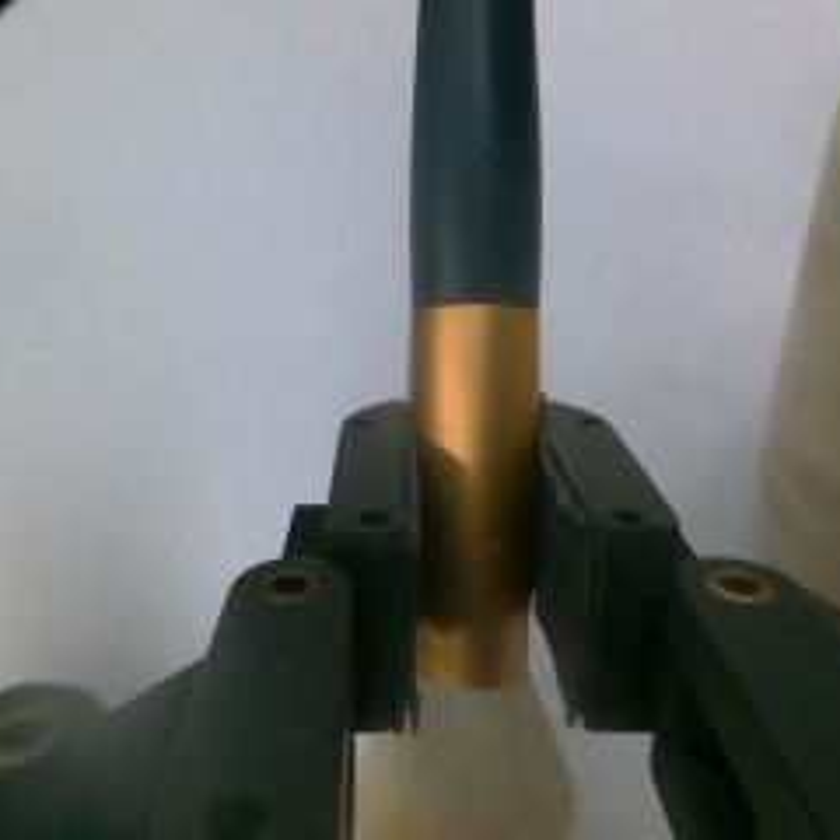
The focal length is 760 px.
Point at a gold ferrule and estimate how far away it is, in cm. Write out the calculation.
Location: (470, 365)
Opposite edges: (474, 306), (474, 684)
Span in the image = 684 - 306 = 378 px
Real span ≈ 4.1 cm
Distance = focal length × real span / span in the image = 760 × 4.1 / 378 = 8.2 cm
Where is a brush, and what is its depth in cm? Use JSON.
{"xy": [467, 778], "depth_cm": 8.5}
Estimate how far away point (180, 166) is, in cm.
29.5
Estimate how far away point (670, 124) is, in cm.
23.0
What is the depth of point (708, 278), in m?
0.198
